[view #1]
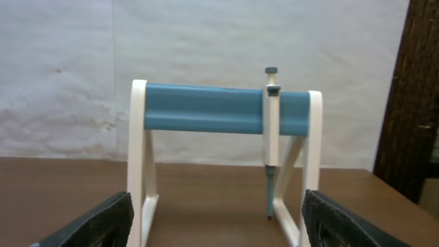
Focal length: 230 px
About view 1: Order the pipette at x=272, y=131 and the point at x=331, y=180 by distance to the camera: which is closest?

The pipette at x=272, y=131.

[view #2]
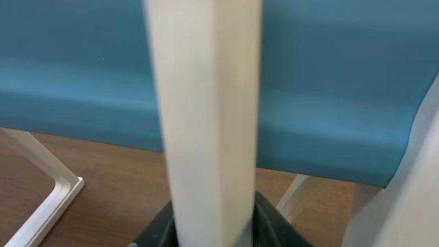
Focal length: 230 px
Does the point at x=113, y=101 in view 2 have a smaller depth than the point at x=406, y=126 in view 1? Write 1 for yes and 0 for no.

1

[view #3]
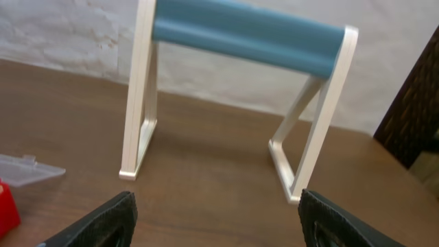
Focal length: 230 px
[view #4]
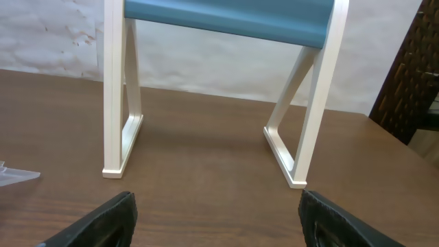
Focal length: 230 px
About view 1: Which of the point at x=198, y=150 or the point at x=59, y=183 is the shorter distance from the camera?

The point at x=59, y=183.

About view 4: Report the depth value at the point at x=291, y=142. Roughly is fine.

0.49 metres.

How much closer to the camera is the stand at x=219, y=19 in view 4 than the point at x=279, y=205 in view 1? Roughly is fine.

0.22 metres.

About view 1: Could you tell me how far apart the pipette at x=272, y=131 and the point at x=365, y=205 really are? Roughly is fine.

0.41 metres.

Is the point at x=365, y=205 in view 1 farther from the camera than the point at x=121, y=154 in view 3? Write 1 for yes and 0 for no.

1

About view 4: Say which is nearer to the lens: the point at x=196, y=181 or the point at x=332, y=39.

The point at x=332, y=39.

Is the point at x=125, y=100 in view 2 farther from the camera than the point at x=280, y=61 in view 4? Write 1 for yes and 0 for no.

0

